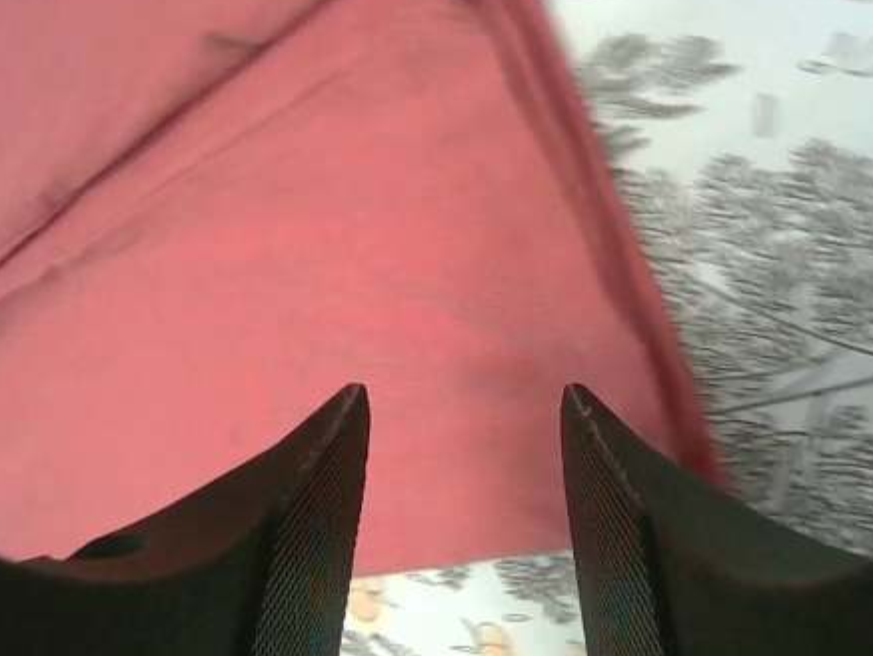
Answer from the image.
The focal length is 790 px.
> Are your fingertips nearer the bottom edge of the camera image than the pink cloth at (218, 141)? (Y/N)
Y
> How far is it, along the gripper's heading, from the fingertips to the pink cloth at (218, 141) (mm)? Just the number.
100
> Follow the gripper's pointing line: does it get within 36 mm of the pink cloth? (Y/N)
N
